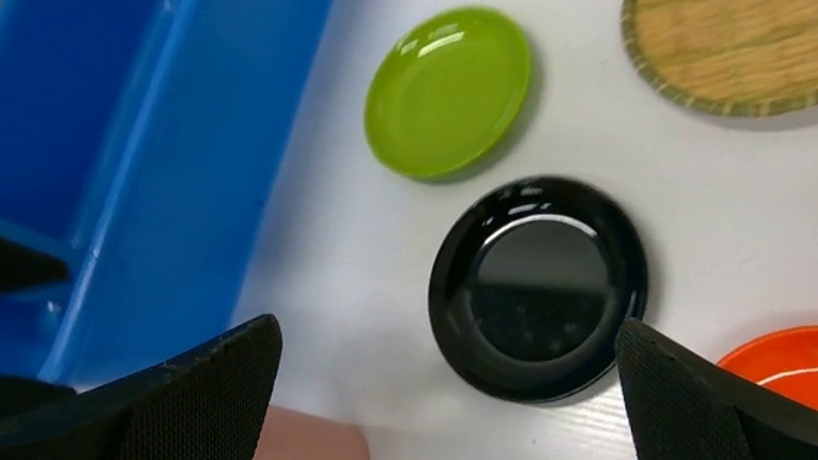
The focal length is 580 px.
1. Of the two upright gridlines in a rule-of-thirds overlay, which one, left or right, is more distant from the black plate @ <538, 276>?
Left
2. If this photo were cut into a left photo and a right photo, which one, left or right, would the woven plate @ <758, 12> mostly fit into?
Right
